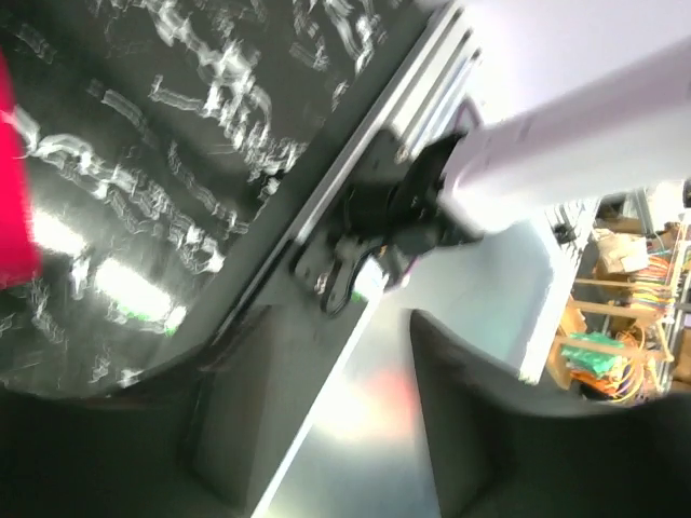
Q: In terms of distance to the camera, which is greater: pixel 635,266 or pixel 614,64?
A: pixel 635,266
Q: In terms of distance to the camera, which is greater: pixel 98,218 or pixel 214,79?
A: pixel 214,79
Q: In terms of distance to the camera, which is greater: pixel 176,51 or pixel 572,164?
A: pixel 176,51
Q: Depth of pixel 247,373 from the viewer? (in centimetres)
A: 11.3 centimetres
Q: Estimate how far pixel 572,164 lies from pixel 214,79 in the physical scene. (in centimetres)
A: 26.6 centimetres
